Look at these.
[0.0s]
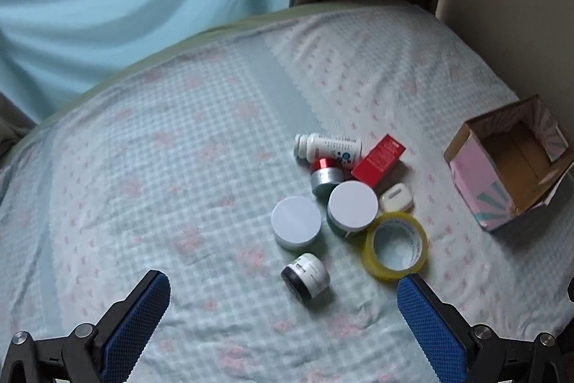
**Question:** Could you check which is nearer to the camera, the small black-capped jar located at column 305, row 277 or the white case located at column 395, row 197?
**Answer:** The small black-capped jar, I think.

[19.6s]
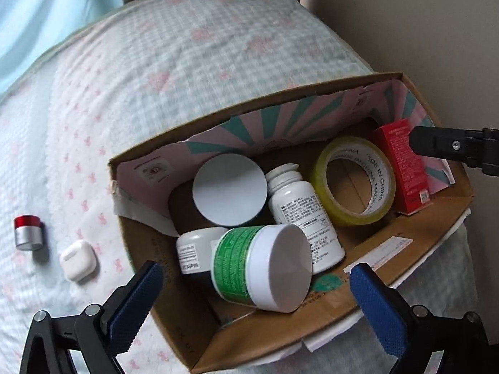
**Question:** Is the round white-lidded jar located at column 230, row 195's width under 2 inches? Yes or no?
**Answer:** No.

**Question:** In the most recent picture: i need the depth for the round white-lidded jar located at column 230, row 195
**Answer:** Roughly 7.8 inches from the viewpoint.

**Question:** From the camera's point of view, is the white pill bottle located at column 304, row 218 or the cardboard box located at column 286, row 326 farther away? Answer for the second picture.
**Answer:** That's the white pill bottle.

